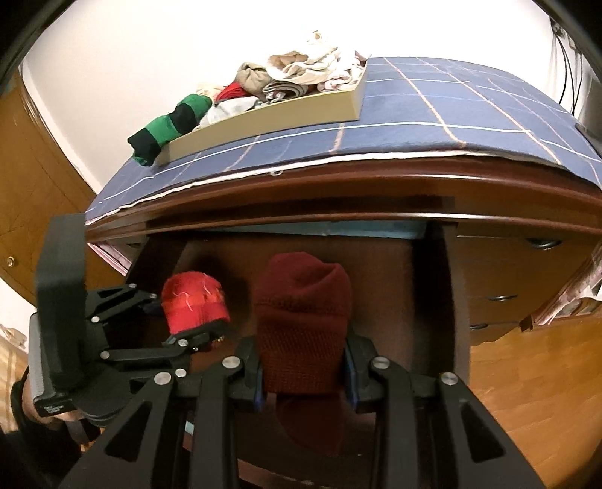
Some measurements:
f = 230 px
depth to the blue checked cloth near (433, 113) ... 15.9 cm.
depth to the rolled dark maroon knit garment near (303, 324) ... 8.1 cm.
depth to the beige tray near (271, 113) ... 19.0 cm.
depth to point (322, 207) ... 18.1 cm.
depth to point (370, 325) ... 22.9 cm.
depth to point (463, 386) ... 5.6 cm.
